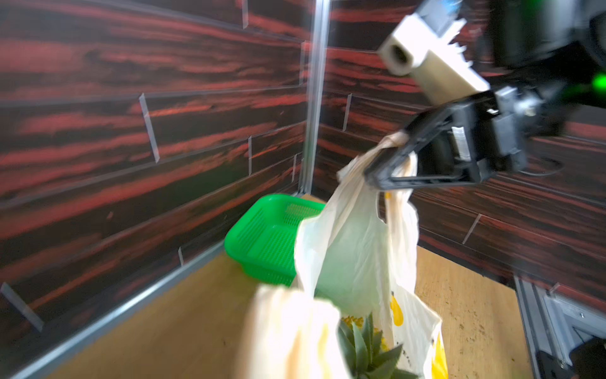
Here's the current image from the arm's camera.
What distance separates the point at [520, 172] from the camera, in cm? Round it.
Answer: Approx. 51 cm.
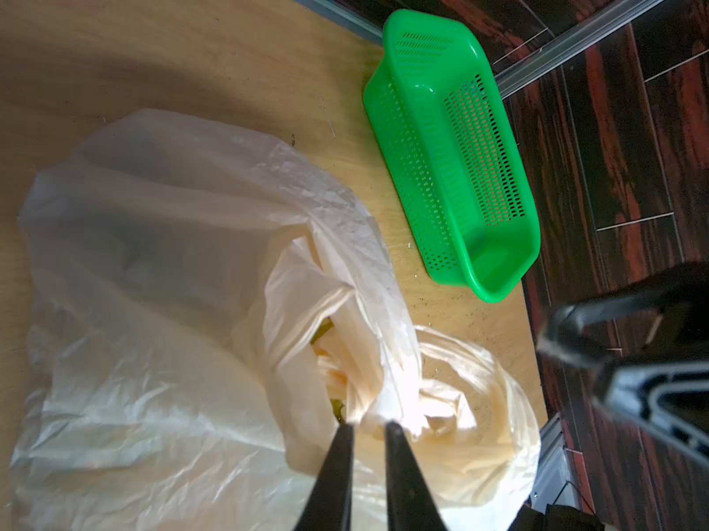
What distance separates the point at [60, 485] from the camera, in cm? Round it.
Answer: Approx. 18 cm.
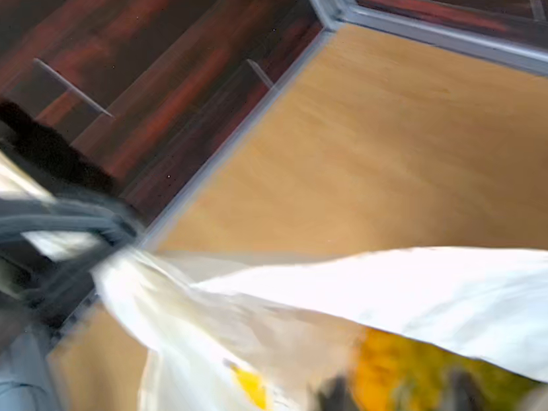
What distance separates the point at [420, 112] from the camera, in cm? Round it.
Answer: Approx. 61 cm.
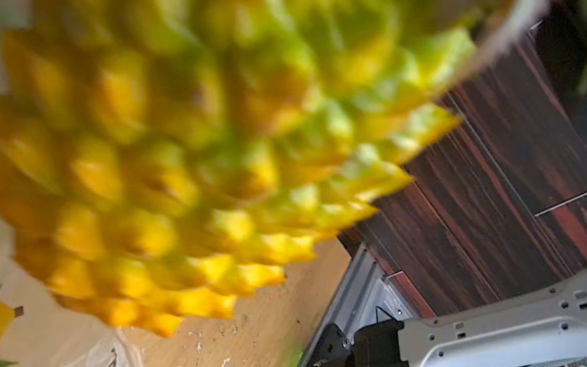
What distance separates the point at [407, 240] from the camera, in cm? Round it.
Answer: Approx. 81 cm.
